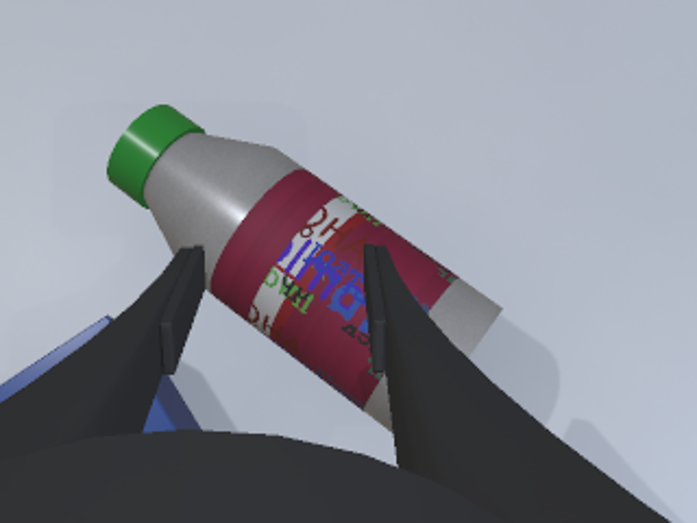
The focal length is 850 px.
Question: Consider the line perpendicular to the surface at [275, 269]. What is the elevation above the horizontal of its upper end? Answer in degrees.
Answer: 67

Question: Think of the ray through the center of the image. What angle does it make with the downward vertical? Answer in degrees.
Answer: 15

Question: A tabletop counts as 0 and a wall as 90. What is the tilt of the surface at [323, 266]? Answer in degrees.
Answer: 2

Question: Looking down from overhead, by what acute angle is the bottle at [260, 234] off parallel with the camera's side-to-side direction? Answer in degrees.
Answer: 37

